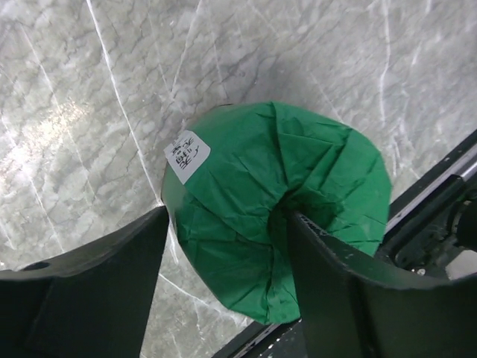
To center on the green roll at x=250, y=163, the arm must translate right.
